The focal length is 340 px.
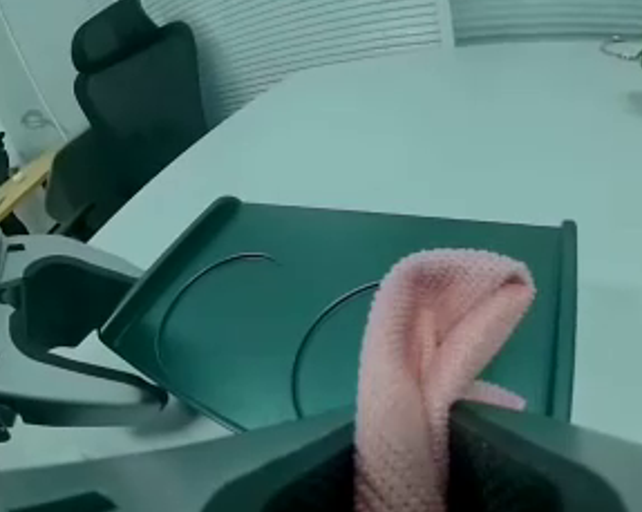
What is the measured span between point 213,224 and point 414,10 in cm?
71.7

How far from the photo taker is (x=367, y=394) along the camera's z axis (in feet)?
0.262

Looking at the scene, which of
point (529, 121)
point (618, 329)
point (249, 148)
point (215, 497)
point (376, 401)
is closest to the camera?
point (215, 497)

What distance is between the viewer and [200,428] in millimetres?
218

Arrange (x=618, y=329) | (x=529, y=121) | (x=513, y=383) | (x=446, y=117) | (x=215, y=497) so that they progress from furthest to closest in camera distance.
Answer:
(x=446, y=117), (x=529, y=121), (x=618, y=329), (x=513, y=383), (x=215, y=497)

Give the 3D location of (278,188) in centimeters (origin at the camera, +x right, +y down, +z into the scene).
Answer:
(-5.1, -7.8, 40.3)

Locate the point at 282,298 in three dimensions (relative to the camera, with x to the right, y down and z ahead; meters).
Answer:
(-0.019, 0.021, 0.176)

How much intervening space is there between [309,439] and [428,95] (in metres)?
0.515

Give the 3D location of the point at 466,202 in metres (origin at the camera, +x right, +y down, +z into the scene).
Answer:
(0.125, -0.047, 0.273)

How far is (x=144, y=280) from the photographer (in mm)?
217

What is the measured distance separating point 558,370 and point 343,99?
57.4cm

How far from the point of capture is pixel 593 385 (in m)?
0.136

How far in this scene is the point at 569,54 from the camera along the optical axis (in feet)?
1.481

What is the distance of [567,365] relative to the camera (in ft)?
0.285

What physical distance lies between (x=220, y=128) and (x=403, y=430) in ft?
2.343

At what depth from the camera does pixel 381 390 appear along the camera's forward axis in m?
0.079

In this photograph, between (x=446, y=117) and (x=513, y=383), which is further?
(x=446, y=117)

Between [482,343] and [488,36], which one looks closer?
[482,343]

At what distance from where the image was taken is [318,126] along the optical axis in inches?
19.91

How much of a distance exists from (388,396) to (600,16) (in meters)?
0.855

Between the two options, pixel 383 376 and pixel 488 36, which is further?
pixel 488 36

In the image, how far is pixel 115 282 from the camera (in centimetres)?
22.7

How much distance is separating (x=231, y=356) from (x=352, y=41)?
33.05 inches
